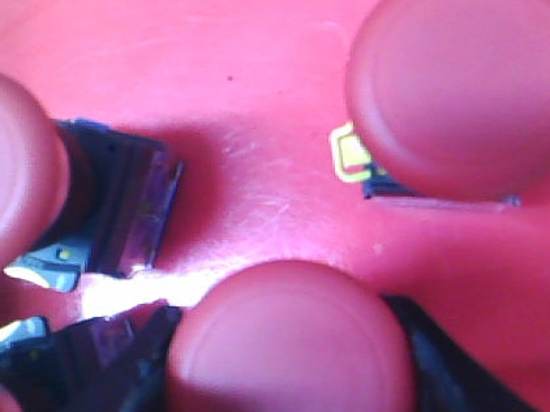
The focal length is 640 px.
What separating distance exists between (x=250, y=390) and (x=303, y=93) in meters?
0.111

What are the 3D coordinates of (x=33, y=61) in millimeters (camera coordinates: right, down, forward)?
(-74, -44, 195)

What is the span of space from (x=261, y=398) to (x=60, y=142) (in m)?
0.060

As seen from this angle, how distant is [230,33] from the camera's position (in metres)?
0.187

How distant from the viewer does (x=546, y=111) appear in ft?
0.318

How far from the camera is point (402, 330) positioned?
0.311ft

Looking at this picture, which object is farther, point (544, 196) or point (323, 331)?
point (544, 196)

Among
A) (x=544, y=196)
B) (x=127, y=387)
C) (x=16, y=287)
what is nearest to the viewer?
(x=127, y=387)

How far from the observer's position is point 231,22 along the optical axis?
0.613ft

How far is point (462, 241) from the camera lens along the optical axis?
0.172 meters

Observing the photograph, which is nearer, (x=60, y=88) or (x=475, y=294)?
(x=475, y=294)

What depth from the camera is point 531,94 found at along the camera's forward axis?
3.84 inches

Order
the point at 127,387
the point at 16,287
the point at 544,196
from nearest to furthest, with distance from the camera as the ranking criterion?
the point at 127,387, the point at 544,196, the point at 16,287

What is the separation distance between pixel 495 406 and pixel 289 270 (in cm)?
3.3

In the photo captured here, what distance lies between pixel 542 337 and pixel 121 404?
0.402 feet

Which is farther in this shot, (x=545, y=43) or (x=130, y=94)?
(x=130, y=94)

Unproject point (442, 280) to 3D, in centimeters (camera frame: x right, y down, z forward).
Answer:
(4.5, 2.0, 17.2)

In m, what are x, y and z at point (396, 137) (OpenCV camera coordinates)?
(0.019, -0.011, 0.101)

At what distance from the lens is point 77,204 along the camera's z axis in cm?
13.6

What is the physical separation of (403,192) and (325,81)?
4.9cm

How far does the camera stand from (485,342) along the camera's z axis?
16.9 cm

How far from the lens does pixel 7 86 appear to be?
11.2 cm
